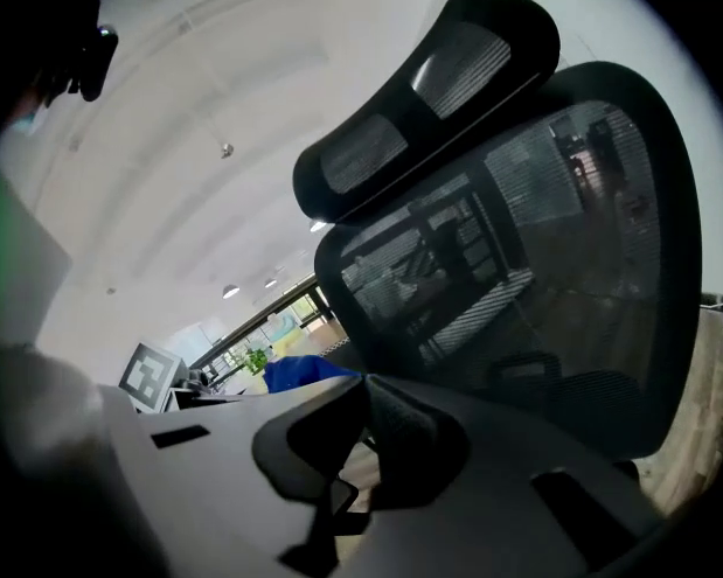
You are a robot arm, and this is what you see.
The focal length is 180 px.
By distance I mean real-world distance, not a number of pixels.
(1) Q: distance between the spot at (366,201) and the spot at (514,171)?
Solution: 6.7 inches
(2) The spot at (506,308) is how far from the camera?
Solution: 6.1 inches
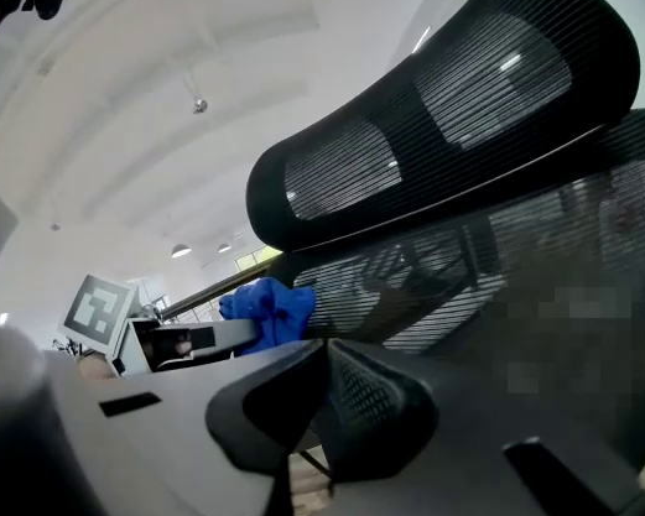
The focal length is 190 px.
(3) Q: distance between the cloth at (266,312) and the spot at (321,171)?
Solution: 6.2 inches
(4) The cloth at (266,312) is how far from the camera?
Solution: 7.7 inches
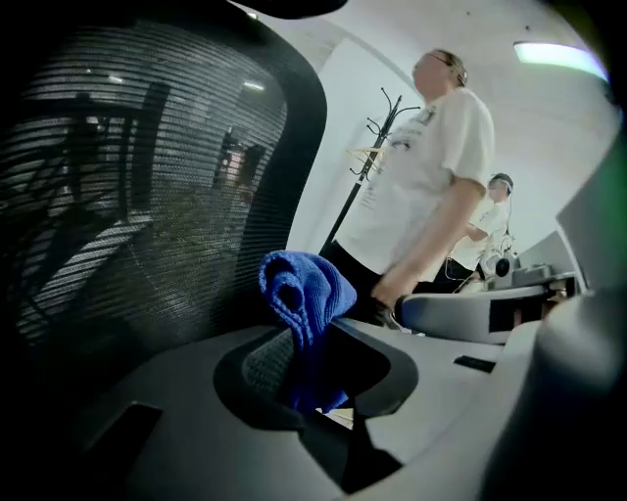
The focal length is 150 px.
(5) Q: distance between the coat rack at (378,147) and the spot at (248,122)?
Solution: 44.3 inches
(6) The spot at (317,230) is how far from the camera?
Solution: 53.6 inches
